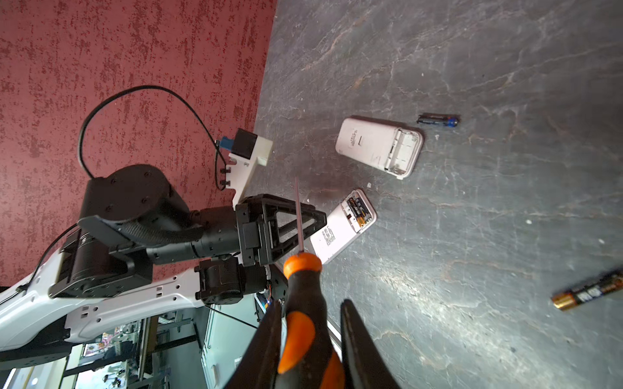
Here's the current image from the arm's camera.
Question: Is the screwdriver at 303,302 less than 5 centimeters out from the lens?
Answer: No.

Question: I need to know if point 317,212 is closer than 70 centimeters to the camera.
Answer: Yes.

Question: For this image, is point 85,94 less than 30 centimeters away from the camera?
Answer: No.

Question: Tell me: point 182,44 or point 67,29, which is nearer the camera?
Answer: Point 67,29.

